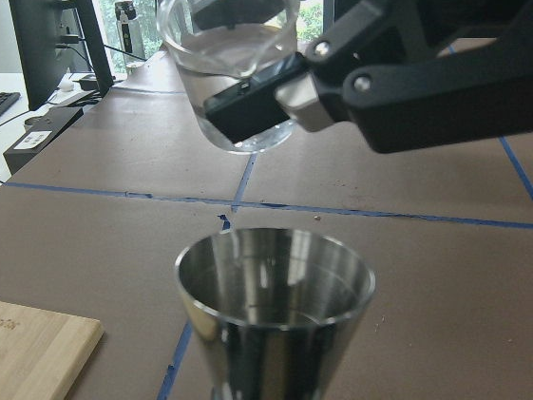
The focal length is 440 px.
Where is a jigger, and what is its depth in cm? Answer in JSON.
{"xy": [276, 299], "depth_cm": 23.1}
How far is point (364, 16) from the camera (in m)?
0.127
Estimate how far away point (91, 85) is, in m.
1.309
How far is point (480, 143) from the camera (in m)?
0.719
